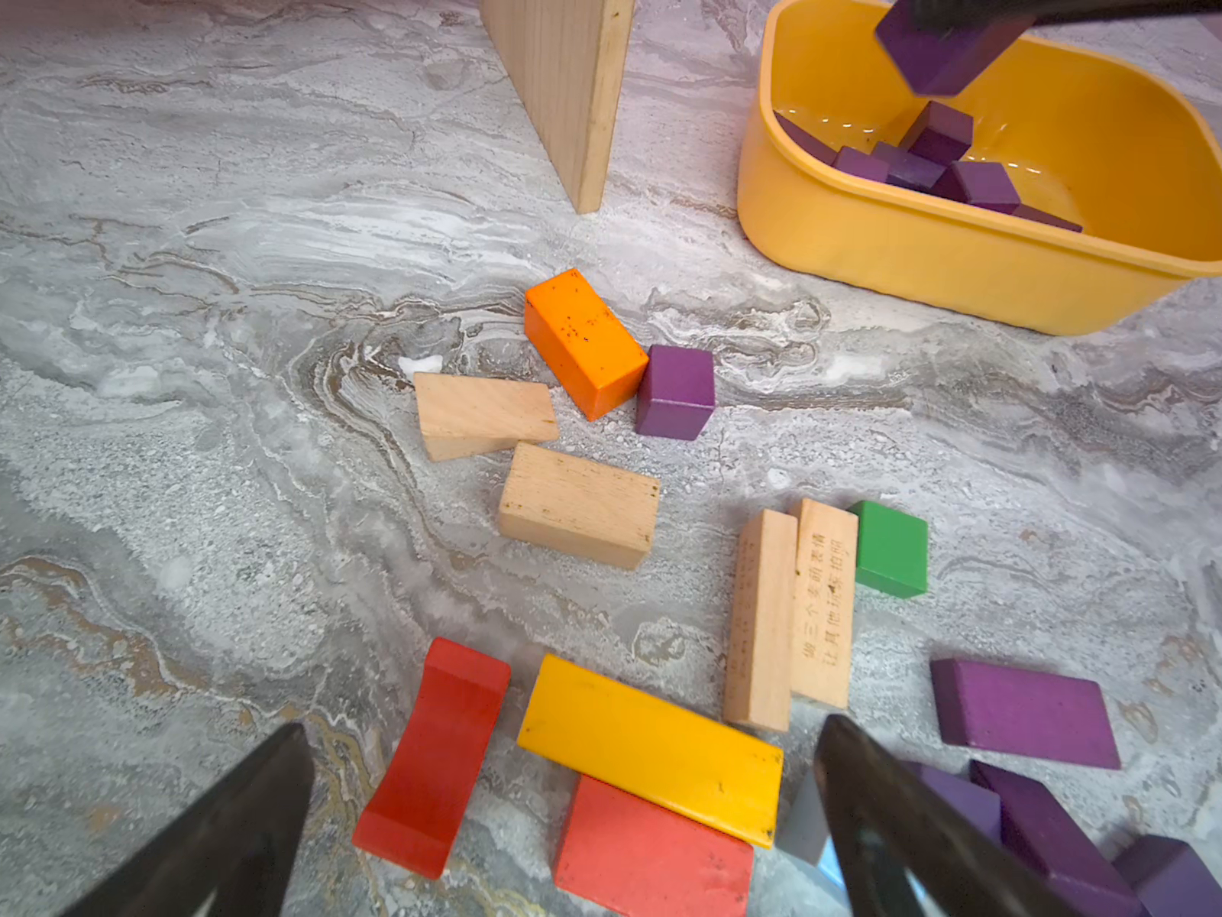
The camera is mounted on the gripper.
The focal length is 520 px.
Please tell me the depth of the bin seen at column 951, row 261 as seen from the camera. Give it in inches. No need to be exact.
10
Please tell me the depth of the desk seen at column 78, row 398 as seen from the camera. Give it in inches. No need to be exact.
9
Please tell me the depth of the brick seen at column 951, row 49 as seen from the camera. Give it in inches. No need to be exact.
7
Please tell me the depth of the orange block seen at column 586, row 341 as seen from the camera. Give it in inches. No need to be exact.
9
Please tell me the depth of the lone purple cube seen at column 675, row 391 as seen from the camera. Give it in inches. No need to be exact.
9
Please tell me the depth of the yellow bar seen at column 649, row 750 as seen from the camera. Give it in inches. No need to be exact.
7
